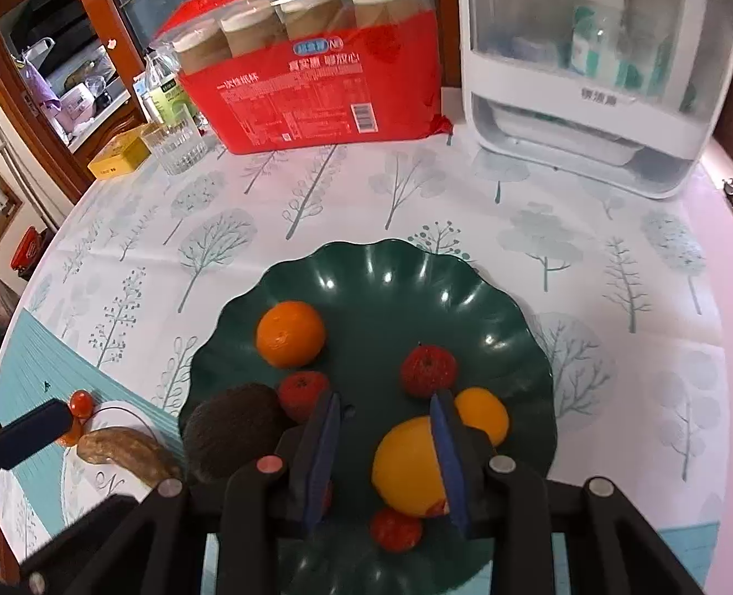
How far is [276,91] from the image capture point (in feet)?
0.99

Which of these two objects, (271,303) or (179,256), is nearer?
(271,303)

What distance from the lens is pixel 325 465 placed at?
0.09 m

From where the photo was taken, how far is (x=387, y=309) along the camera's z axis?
0.766 ft

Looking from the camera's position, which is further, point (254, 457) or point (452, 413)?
point (254, 457)

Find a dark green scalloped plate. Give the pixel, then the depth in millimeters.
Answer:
[383, 275], 240 millimeters

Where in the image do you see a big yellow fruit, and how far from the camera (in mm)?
(408, 465), 144 mm

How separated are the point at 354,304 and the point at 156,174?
457 mm

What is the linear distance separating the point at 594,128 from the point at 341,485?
1.162ft

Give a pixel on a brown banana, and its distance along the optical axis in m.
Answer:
(123,454), 0.187 m

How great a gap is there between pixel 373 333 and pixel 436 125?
10.47 inches

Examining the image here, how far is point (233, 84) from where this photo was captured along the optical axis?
0.962 ft

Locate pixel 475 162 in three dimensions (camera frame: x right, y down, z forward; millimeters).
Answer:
(110, -139, 314)

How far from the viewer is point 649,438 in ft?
0.51

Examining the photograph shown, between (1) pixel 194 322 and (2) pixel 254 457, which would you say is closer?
(2) pixel 254 457

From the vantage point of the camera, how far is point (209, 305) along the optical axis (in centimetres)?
28.1

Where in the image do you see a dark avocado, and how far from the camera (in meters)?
(231, 423), 0.163 meters

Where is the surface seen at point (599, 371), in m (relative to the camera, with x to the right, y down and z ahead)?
(0.159, 0.050, 0.188)

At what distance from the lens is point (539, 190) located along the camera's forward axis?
28.0 cm

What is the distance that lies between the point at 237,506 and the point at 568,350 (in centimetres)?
21.9

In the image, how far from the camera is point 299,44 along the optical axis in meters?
0.25
